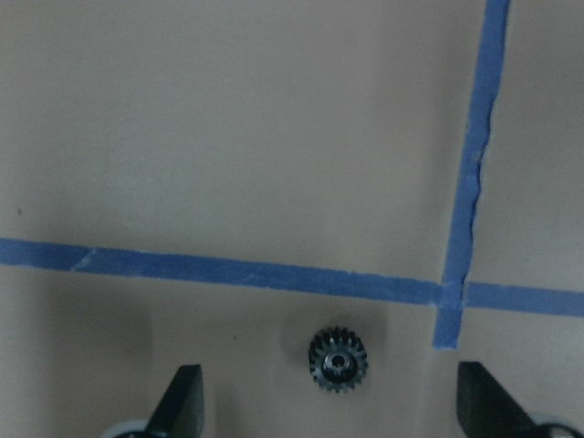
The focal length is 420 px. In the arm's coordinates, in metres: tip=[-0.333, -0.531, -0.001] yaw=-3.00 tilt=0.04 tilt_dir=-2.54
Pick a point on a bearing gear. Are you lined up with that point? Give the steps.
Bearing gear: pixel (338, 360)
Where the gripper would land: (327, 372)
Gap right in the image ≈ 0.005 m
Gap up in the image ≈ 0.004 m
Image right, in the arm's axes = (cos(yaw), sin(yaw)) = (cos(-3.00), sin(-3.00)) = (-0.990, -0.141)
Image up, in the arm's axes = (-sin(yaw), cos(yaw)) = (0.141, -0.990)
Move = gap right × image right + gap up × image up = 0.005 × (-0.990, -0.141) + 0.004 × (0.141, -0.990) = (-0.004, -0.005) m
New position = tip + move = (-0.333, -0.531) + (-0.004, -0.005) = (-0.337, -0.536) m
Length of the move = √((-0.004)² + (-0.005)²) = 0.006 m
Lined up (within 0.02 m)? 0.006 < 0.02, so yes
